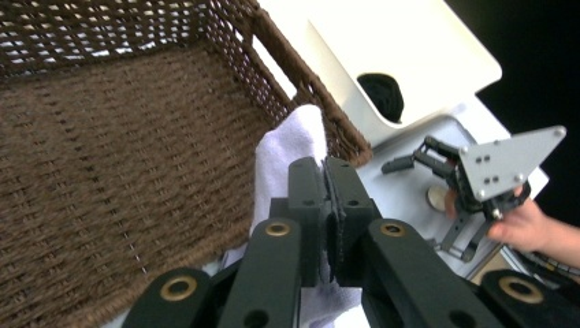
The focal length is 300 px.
- Say the depth of the spot at (7, 250). I need it in centimetres.
- The camera is 23.5 centimeters from the spot at (7, 250).
- From the camera, how far is the spot at (458, 97)? I need it in centimetres.
- 40.7 centimeters.
- Check whether the distance from the camera to the spot at (88, 234) is below 32 centimeters.
- yes
- Now determine: the spot at (387, 112) or the spot at (495, 213), which is farther from the camera?
- The spot at (387, 112), I'd say.
- Say whether the spot at (380, 44) sits closer to the lens than the spot at (121, 227) does.
- no
- In the actual world, the spot at (121, 227) is how far from the spot at (495, 213)? I need it in centimetres.
- Close to 35.2 centimeters.
